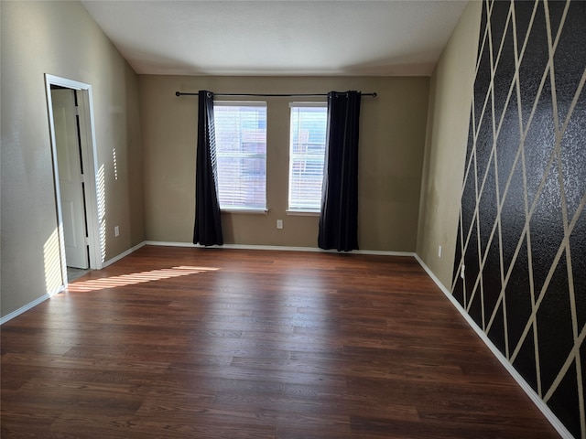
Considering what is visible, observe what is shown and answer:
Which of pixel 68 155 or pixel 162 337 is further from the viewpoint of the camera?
pixel 68 155

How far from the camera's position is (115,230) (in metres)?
4.08

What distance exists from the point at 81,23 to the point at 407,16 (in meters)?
3.10

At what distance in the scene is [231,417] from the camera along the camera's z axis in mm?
1728

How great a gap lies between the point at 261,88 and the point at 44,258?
9.75 feet

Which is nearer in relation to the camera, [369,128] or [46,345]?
[46,345]

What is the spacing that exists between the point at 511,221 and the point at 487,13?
167 cm

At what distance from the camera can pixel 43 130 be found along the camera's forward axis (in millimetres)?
2877

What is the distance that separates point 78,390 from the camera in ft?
6.20

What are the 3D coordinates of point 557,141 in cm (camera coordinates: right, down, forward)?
(134, -40, 177)

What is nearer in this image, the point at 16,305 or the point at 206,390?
the point at 206,390

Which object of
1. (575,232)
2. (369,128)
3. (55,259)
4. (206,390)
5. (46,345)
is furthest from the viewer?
(369,128)

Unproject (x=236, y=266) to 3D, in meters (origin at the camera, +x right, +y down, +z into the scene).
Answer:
(-0.64, 0.54, 3.98)

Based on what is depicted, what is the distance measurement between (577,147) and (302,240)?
3.36 m

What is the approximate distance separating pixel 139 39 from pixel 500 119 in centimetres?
362

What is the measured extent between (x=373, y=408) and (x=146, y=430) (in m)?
1.12

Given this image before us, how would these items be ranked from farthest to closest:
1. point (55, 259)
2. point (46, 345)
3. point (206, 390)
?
point (55, 259), point (46, 345), point (206, 390)

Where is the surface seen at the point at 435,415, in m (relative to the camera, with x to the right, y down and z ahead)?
(0.72, 0.99, 1.76)

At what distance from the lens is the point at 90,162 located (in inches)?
141

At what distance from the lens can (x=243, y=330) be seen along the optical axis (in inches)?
101

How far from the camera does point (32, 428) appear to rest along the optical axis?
1635 mm

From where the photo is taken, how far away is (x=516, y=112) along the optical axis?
2.19 meters

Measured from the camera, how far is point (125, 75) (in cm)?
416
